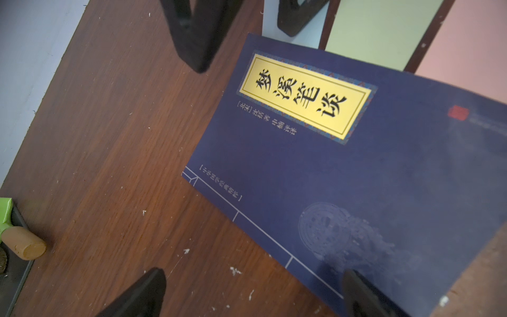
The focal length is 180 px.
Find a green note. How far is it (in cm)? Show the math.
Position in the image: (379, 29)
Edges: (337, 13), (422, 35)
Size in the image = √((422 − 337)² + (35 − 13)²) = 88 px
True size ≈ 5.8 cm
Distance = focal length × true size ÷ size in the image = 180 × 5.8 ÷ 88 = 11.9 cm
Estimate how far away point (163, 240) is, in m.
0.166
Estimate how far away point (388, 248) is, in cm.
9.6
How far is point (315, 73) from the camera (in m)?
0.128
